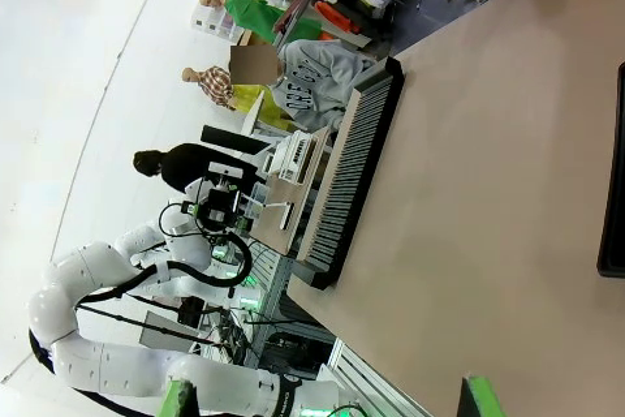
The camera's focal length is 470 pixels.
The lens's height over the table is 31.9 cm.
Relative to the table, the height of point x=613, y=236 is 2.8 cm.
